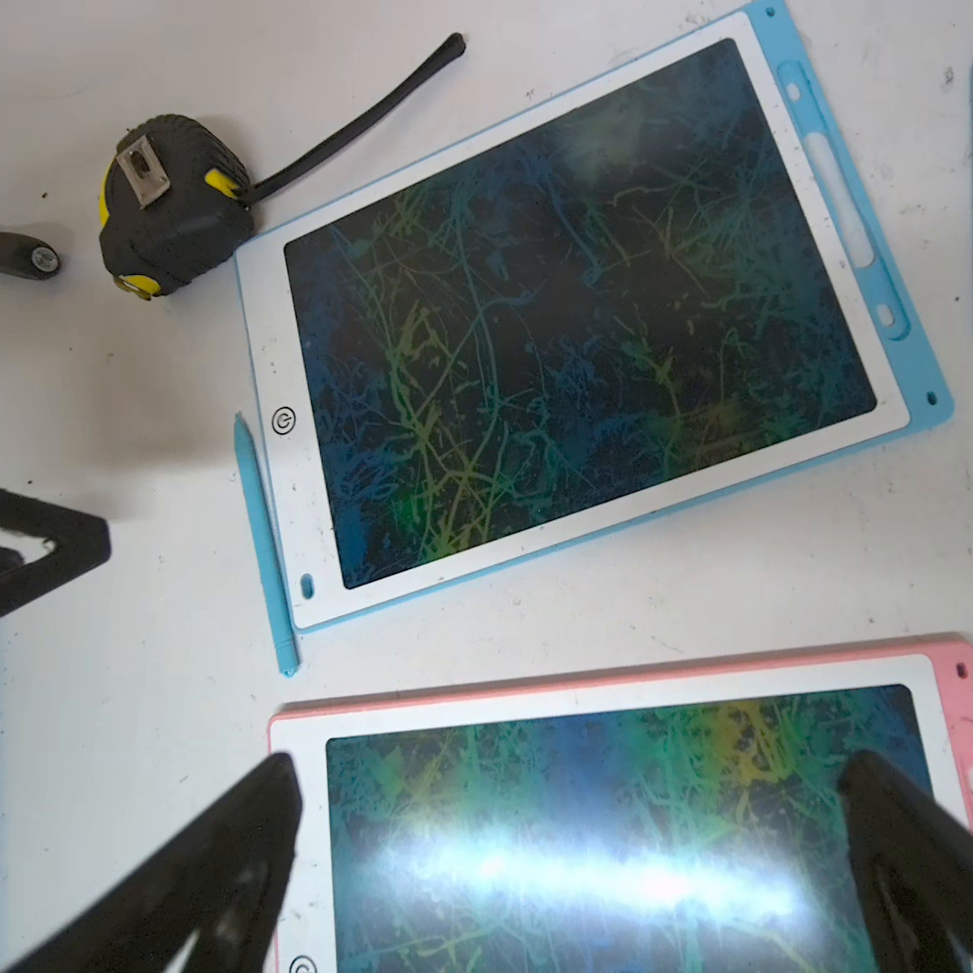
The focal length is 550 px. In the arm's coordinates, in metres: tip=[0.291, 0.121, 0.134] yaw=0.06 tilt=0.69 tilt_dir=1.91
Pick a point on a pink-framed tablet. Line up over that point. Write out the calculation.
Pink-framed tablet: pixel (593, 819)
Where the gripper would land: (627, 685)
Error right in the picture ≈ -0.014 m
Error up in the picture ≈ -0.045 m
Picture right, in the arm's axes = (cos(yaw), sin(yaw)) = (cos(0.06), sin(0.06)) = (0.998, 0.060)
Picture up, in the arm's axes = (-sin(yaw), cos(yaw)) = (-0.060, 0.998)
Move = error right · picture right + error up · picture up = -0.014 · (0.998, 0.060) + (-0.045) · (-0.060, 0.998) = (-0.011, -0.046) m
Target = tip + move = (0.291, 0.121) + (-0.011, -0.046) = (0.280, 0.075) m
Distance to move = √((-0.011)² + (-0.046)²) = 0.047 m
Lined up before the move (within 0.02 m)? 0.047 ≥ 0.02, so no
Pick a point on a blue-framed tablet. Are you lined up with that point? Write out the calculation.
Blue-framed tablet: pixel (593, 322)
Where the gripper would land: (627, 685)
Error right in the picture ≈ -0.013 m
Error up in the picture ≈ 0.139 m
Picture right, in the arm's axes = (cos(yaw), sin(yaw)) = (cos(0.06), sin(0.06)) = (0.998, 0.060)
Picture up, in the arm's axes = (-sin(yaw), cos(yaw)) = (-0.060, 0.998)
Move = error right · picture right + error up · picture up = -0.013 · (0.998, 0.060) + 0.139 · (-0.060, 0.998) = (-0.021, 0.138) m
Target = tip + move = (0.291, 0.121) + (-0.021, 0.138) = (0.270, 0.259) m
Distance to move = √((-0.021)² + 0.138²) = 0.140 m
Lined up (within 0.02 m)? 0.140 ≥ 0.02, so no
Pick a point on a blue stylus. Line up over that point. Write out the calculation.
Blue stylus: pixel (274, 593)
Where the gripper would land: (627, 685)
Error right in the picture ≈ -0.160 m
Error up in the picture ≈ 0.031 m
Picture right, in the arm's axes = (cos(yaw), sin(yaw)) = (cos(0.06), sin(0.06)) = (0.998, 0.060)
Picture up, in the arm's axes = (-sin(yaw), cos(yaw)) = (-0.060, 0.998)
Move = error right · picture right + error up · picture up = -0.160 · (0.998, 0.060) + 0.031 · (-0.060, 0.998) = (-0.162, 0.021) m
Target = tip + move = (0.291, 0.121) + (-0.162, 0.021) = (0.129, 0.142) m
Distance to move = √((-0.162)² + 0.021²) = 0.163 m
Lined up before the move (within 0.02 m)? 0.163 ≥ 0.02, so no
